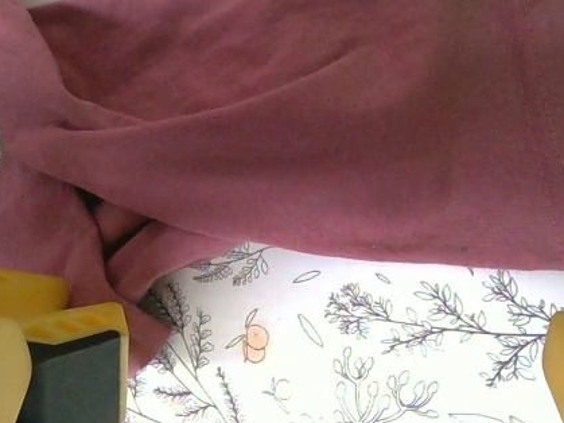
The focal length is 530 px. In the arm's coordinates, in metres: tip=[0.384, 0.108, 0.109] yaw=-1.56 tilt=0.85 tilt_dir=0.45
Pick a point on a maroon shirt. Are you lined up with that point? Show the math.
Maroon shirt: pixel (384, 86)
Where the gripper would land, going straight down: (407, 323)
Gap right in the image ≈ 0.003 m
Gap up in the image ≈ 0.078 m
Image right, in the arm's axes = (cos(yaw), sin(yaw)) = (cos(-1.56), sin(-1.56)) = (0.011, -1.000)
Image up, in the arm's axes = (-sin(yaw), cos(yaw)) = (1.000, 0.011)
Move = gap right × image right + gap up × image up = 0.003 × (0.011, -1.000) + 0.078 × (1.000, 0.011) = (0.078, -0.002) m
Target = tip + move = (0.384, 0.108) + (0.078, -0.002) = (0.462, 0.106) m
Distance to move = √(0.078² + (-0.002)²) = 0.078 m
Lined up (within 0.02 m)? 0.078 ≥ 0.02, so no
